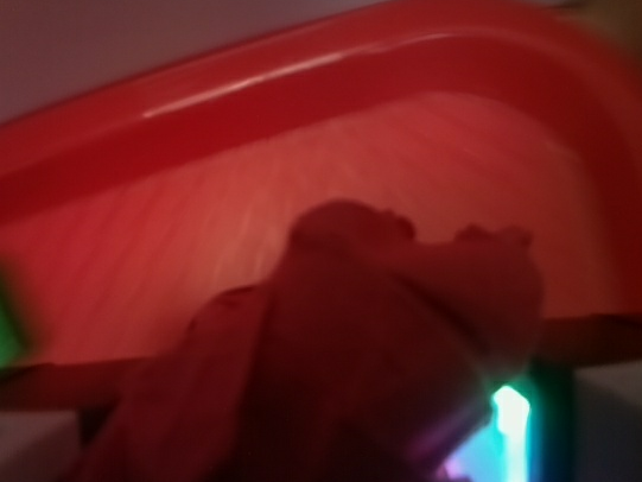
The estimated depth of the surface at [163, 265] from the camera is 0.101 meters.
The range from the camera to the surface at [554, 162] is 0.103 meters.
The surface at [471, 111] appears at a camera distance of 0.103 meters.
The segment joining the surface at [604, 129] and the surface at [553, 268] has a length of 0.038 meters.
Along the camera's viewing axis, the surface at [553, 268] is 0.103 meters out.
